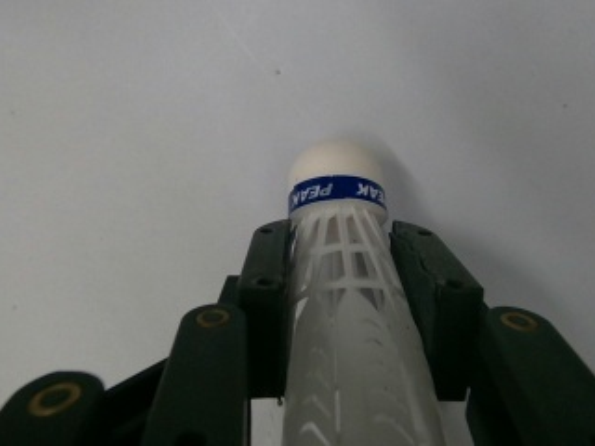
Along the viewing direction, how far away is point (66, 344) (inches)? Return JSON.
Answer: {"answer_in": 5.5}
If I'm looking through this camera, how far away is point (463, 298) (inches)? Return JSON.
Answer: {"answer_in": 2.8}
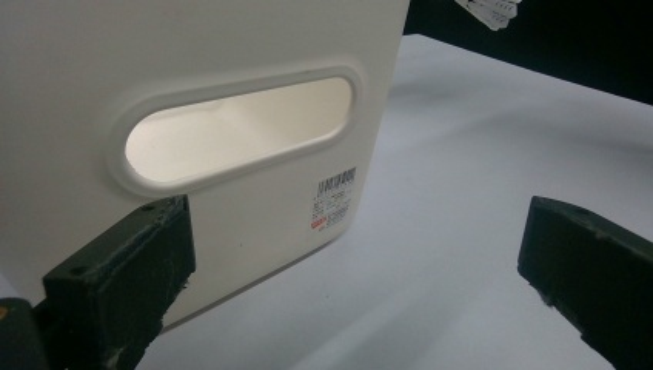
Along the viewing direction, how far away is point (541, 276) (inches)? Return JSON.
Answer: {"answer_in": 2.8}
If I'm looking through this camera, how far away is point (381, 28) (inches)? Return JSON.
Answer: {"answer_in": 5.7}
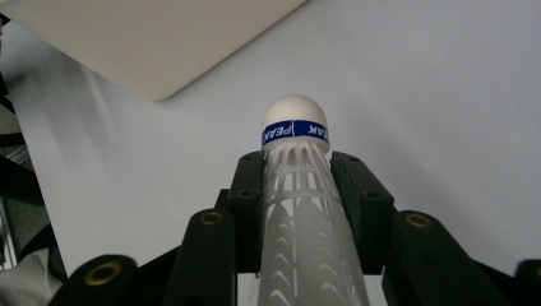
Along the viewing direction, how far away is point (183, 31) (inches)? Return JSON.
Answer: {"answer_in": 8.9}
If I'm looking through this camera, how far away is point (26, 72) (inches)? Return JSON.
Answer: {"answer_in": 14.2}
